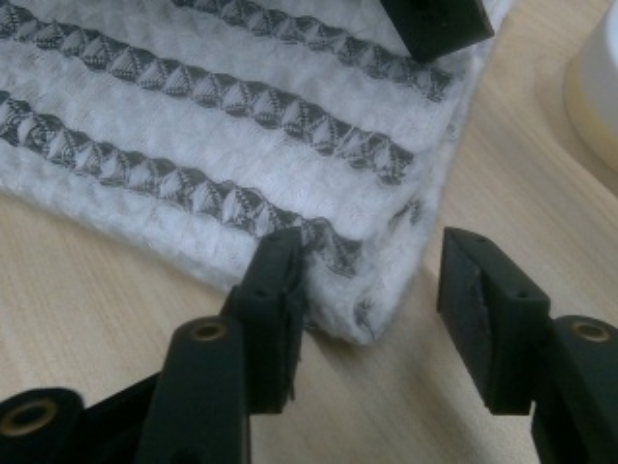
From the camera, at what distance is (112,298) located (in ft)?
0.384

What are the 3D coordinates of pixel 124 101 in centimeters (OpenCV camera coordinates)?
(-6.0, -4.3, 14.0)

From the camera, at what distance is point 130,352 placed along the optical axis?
0.365ft

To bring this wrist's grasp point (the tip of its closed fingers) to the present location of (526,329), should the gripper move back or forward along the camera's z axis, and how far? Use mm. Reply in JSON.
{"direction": "back", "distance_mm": 45}

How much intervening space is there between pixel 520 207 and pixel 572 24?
0.081m

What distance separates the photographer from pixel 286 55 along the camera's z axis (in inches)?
5.60

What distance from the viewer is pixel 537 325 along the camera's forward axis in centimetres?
6.6

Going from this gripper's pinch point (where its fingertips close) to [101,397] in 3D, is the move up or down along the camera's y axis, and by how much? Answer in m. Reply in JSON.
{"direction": "down", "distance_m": 0.034}

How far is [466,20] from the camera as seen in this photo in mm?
114

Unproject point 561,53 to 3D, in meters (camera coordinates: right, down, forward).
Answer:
(0.089, -0.063, 0.142)

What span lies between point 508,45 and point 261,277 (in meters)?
0.128

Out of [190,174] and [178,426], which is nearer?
[178,426]

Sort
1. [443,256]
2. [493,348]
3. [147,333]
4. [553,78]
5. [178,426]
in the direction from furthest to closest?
[553,78], [147,333], [443,256], [493,348], [178,426]

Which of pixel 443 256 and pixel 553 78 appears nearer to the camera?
pixel 443 256

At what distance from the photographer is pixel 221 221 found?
0.120m

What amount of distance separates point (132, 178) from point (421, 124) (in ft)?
0.291

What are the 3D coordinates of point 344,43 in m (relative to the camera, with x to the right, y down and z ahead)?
(0.012, -0.063, 0.140)

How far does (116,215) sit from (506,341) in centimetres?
10.6

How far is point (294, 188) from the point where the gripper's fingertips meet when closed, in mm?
29

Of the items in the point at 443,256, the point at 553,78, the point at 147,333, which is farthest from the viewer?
the point at 553,78

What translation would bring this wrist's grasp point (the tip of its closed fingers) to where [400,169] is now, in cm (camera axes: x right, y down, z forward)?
(1.1, -2.5, 0.9)

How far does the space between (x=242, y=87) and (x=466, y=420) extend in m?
0.117

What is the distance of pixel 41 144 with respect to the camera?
0.442 ft

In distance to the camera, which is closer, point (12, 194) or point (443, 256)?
point (443, 256)

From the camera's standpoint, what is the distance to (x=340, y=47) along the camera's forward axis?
0.140 metres

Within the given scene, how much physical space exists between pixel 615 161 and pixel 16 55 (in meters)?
0.198

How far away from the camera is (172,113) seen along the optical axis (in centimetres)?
13.7
